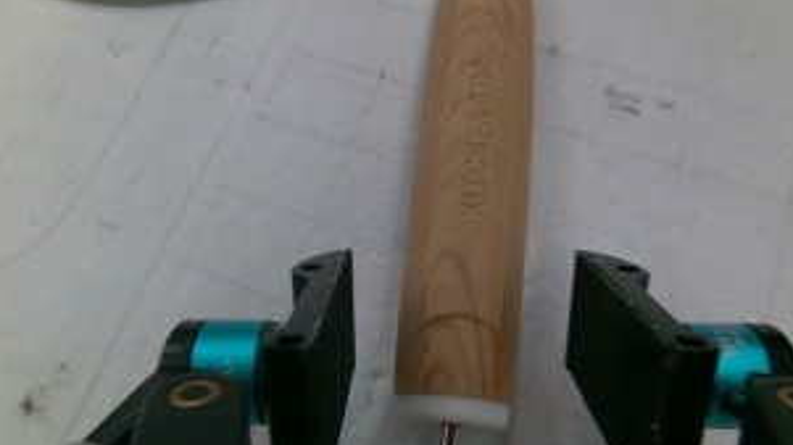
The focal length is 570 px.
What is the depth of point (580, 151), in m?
0.129
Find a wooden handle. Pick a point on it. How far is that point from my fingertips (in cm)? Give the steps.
Where the fingertips would meet: at (460, 300), depth ≈ 11.2 cm
Wooden handle: at (464, 261), depth ≈ 10.3 cm
Ahead = object depth - fingertip depth = 10.3 - 11.2 = -0.9 cm
Right of the fingertips ≈ 0.0 cm
Down from the fingertips ≈ -0.8 cm
Total distance = √(ahead² + right² + down²) = √((-0.9)² + 0.0² + (-0.8)²) = 1.2 cm
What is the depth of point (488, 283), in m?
0.102
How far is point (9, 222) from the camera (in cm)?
13.3
